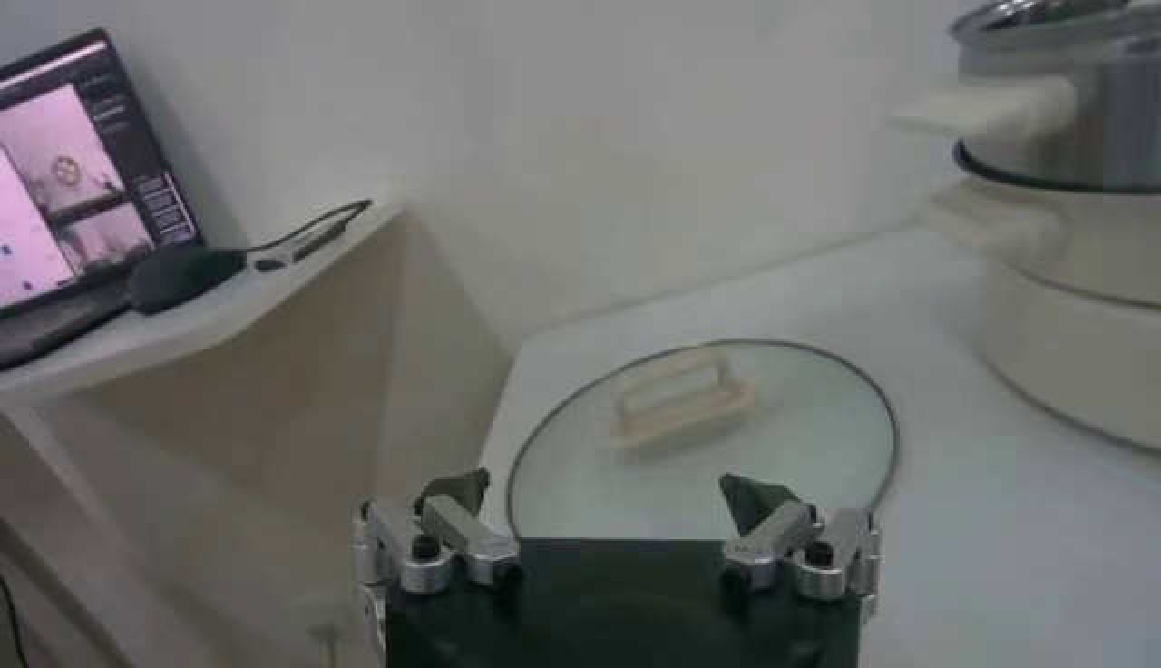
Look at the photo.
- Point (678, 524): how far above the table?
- about 0.0 cm
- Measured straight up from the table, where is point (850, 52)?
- about 19.3 cm
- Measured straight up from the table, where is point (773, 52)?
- about 21.6 cm
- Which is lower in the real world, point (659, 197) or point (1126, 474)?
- point (1126, 474)
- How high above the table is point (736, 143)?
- about 14.2 cm
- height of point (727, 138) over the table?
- about 14.9 cm
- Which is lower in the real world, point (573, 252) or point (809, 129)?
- point (573, 252)
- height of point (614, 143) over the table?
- about 18.1 cm
